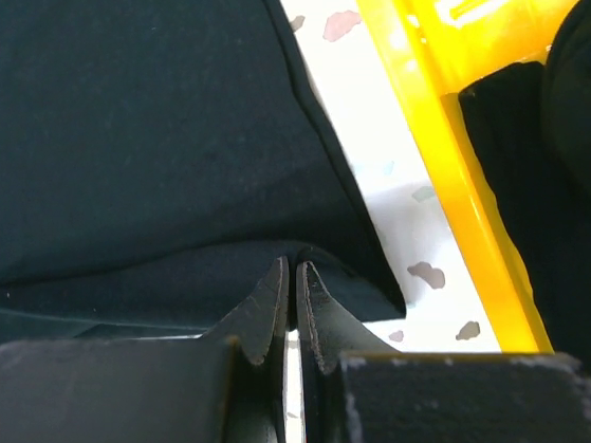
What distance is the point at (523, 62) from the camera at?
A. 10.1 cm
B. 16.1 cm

B

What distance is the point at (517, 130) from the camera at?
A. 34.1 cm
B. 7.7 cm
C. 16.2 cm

C

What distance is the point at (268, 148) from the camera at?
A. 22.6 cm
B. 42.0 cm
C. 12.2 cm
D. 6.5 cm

A

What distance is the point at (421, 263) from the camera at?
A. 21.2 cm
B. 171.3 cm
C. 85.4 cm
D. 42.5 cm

A

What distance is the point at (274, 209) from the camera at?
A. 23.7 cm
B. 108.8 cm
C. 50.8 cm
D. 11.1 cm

A

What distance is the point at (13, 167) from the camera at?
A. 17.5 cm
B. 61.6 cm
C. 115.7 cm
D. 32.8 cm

D

